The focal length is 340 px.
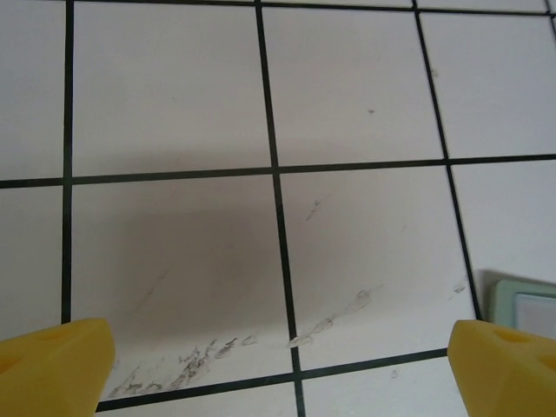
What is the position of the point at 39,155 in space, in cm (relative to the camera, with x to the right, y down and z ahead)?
(-11.2, -2.6, 16.1)

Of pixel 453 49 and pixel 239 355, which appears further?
pixel 453 49

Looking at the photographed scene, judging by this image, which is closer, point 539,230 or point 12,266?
point 12,266

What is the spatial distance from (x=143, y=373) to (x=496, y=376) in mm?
135

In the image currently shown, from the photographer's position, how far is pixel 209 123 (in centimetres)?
17.8

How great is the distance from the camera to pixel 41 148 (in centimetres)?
16.2

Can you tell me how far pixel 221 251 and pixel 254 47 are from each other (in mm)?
114

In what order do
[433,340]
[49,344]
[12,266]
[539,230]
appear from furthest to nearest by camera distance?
[539,230]
[433,340]
[12,266]
[49,344]

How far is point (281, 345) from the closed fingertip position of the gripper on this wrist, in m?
0.073

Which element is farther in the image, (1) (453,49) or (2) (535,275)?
(1) (453,49)

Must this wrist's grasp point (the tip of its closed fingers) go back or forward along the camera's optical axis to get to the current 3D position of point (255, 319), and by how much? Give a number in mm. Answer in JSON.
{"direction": "forward", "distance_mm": 68}

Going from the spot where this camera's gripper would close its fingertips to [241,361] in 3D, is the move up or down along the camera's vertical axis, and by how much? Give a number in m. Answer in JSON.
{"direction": "down", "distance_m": 0.035}

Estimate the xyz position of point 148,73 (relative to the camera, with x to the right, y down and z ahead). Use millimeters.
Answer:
(-67, -71, 178)

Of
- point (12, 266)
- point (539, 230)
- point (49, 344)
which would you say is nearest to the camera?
point (49, 344)

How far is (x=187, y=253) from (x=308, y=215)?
0.206 ft

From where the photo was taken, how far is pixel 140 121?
172 millimetres

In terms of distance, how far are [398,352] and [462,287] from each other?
50 mm

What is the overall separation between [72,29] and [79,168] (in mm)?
76

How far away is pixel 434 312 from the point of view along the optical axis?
0.577 ft

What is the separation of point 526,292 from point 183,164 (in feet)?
0.633

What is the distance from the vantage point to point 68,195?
16.0cm

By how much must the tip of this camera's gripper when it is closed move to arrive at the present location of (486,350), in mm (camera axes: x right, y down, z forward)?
(47, -2, -15)

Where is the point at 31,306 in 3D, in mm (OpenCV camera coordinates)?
(-107, 42, 148)

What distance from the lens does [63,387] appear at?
74mm

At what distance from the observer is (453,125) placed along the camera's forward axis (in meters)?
0.201

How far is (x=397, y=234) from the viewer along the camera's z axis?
0.181m

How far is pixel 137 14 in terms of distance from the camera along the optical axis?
0.602ft
